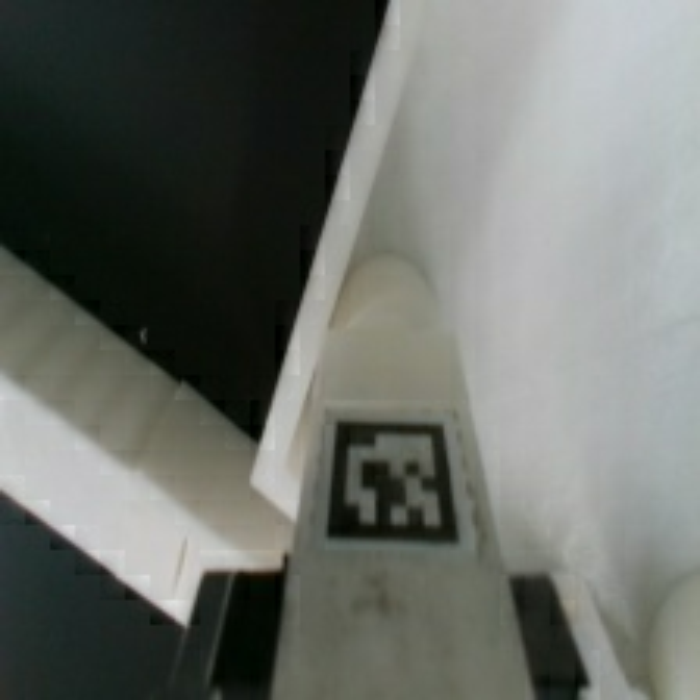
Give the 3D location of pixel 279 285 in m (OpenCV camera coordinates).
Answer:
(-0.022, -0.010, 0.147)

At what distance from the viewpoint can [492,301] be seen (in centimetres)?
14.1

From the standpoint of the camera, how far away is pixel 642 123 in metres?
0.127

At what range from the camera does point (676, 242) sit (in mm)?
133

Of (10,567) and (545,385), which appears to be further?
(10,567)

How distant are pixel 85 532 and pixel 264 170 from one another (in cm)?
7.8

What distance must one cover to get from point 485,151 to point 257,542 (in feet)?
0.293

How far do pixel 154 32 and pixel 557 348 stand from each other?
12.3cm

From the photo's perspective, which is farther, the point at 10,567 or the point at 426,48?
the point at 10,567

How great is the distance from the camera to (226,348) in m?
0.154

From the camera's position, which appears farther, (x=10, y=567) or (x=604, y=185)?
(x=10, y=567)

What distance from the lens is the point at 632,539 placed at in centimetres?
15.5

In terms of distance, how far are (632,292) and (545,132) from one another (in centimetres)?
3.6

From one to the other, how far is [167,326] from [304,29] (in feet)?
0.220

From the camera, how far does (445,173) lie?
13.4 centimetres

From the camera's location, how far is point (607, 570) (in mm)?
158

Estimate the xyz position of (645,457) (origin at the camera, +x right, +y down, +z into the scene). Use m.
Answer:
(0.087, 0.019, 0.148)

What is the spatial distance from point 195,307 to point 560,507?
118 millimetres

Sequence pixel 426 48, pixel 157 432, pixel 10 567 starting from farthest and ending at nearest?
pixel 10 567 → pixel 157 432 → pixel 426 48

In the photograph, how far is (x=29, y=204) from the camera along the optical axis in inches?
5.87

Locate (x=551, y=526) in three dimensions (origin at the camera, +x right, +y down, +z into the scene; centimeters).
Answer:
(6.2, 3.2, 15.6)

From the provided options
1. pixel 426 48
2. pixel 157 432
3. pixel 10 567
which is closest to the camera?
pixel 426 48

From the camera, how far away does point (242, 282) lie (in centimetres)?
14.8
